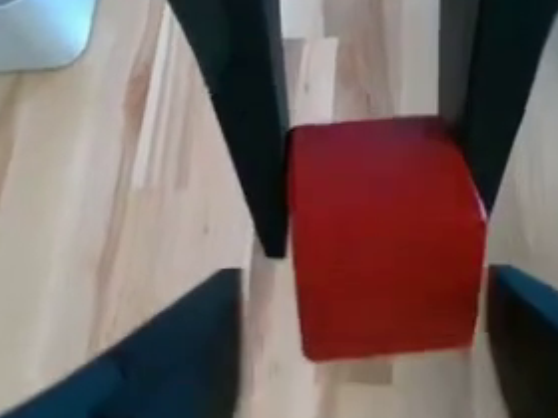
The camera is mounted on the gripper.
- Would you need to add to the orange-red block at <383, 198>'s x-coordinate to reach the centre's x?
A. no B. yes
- A
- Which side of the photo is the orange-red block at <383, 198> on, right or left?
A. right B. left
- A
